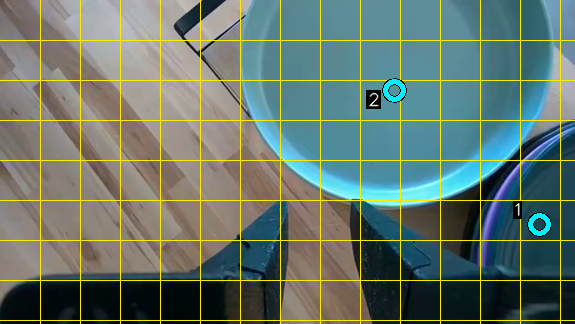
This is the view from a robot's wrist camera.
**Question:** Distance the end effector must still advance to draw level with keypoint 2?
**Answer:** 9.7 centimeters

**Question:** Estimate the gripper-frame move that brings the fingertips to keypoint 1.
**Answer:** 13.0 centimeters to the right, 3.5 centimeters down, 4.6 centimeters forward

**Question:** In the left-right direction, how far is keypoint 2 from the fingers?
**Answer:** 5.6 centimeters to the right

